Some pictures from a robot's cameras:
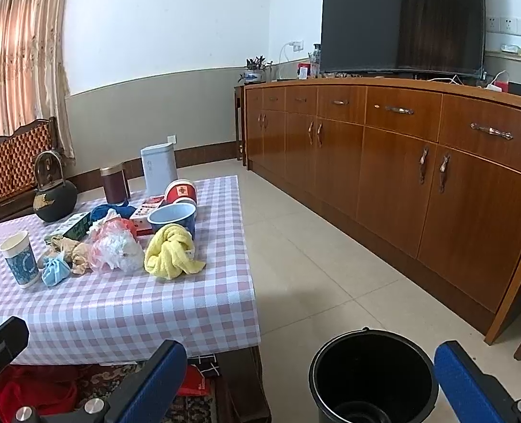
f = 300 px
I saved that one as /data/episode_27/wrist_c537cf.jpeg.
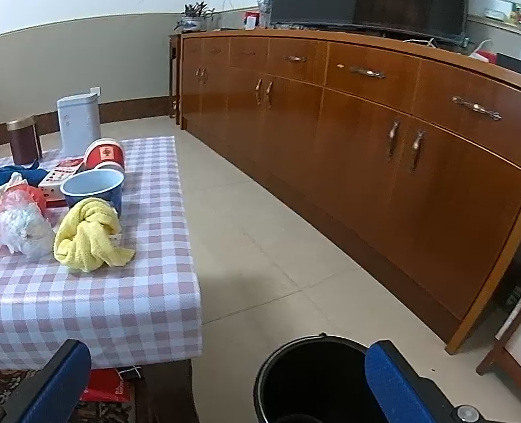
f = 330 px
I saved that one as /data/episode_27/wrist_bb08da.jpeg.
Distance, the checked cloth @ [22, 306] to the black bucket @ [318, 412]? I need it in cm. Approx. 59.3 cm
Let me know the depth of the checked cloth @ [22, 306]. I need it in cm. Approx. 24.3 cm
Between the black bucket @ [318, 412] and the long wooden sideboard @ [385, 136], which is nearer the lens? The black bucket
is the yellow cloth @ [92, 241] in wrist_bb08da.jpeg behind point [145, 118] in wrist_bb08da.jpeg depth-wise No
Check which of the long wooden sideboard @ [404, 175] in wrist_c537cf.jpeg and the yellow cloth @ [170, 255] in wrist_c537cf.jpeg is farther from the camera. The long wooden sideboard
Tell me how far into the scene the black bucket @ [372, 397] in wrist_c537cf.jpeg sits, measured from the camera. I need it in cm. Approx. 56.3 cm
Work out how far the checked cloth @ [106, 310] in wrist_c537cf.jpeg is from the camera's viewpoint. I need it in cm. Approx. 34.1 cm
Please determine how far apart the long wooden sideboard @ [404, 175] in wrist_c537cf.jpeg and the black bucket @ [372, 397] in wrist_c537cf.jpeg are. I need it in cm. Approx. 75.4 cm
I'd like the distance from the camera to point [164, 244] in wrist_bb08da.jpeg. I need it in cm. Approx. 34.9 cm
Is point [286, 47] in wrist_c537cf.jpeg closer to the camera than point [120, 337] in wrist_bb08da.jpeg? No
